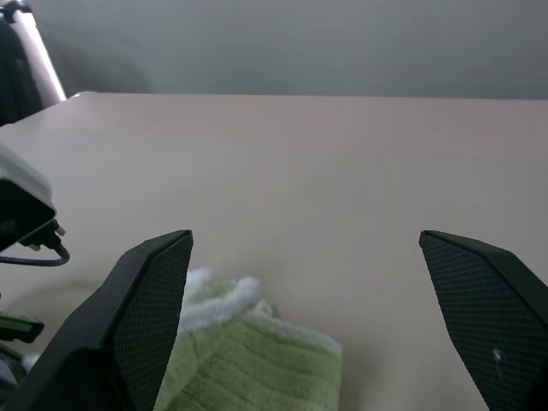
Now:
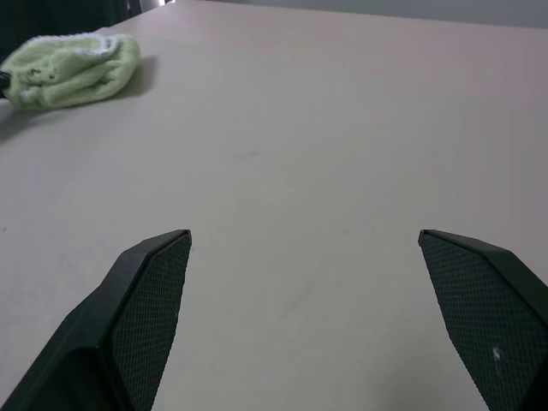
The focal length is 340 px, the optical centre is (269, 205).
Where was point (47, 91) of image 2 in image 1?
out of view
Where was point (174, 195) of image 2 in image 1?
[106, 264]
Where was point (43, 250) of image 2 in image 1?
out of view
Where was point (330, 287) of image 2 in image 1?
[246, 298]
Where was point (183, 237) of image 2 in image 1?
on the gripper
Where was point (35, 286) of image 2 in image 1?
out of view
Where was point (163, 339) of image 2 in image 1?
on the gripper
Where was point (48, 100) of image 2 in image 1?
out of view
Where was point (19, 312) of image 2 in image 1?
out of view
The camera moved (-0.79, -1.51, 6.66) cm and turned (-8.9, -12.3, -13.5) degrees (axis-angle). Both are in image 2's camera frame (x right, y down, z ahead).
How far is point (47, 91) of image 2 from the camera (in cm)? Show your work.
In image 1: out of view, so can't triangulate
Depth ~ 38.2 cm
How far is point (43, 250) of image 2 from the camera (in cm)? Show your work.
In image 1: out of view, so can't triangulate
Depth ~ 22.8 cm
